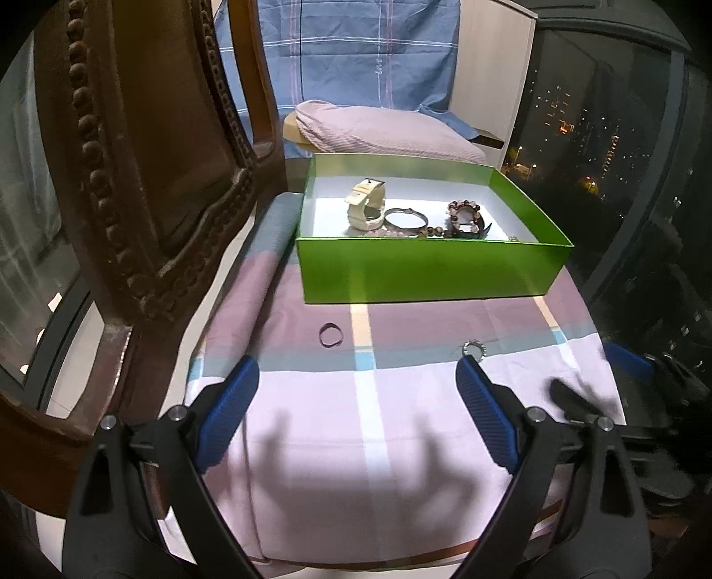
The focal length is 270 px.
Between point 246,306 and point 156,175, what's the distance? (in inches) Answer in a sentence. A straight line from point 246,306 to point 156,175 would be 4.6 in long.
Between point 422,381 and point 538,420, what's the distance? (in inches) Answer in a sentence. A straight line from point 422,381 to point 538,420 would be 5.3 in long.
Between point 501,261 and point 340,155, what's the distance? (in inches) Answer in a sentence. A straight line from point 501,261 to point 340,155 would be 9.6 in long.
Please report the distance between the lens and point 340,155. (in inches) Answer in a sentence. From where the picture was taken, point 340,155 is about 13.3 in away.
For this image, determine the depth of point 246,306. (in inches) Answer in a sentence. Seen from the camera, point 246,306 lies at a depth of 7.7 in.
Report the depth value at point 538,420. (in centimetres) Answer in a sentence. Point 538,420 lies at roughly 6.4 cm from the camera.
